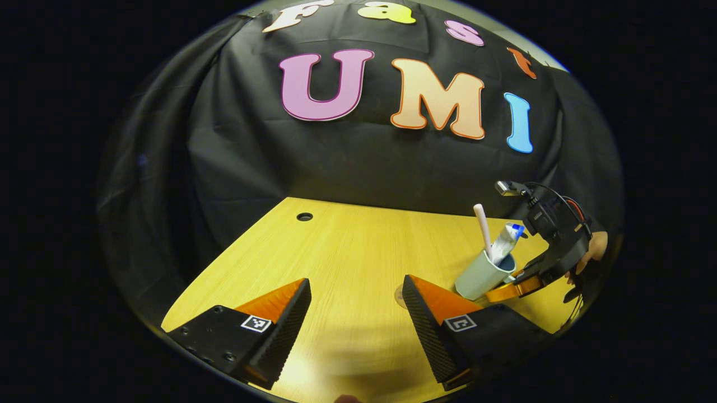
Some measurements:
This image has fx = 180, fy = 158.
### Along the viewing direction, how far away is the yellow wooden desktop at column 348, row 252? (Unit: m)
0.447

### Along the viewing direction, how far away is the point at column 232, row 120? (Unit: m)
0.475

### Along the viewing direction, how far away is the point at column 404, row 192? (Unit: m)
0.655

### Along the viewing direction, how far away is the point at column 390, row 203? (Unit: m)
0.685

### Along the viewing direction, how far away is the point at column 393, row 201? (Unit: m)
0.681

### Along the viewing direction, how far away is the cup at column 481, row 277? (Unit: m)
0.239

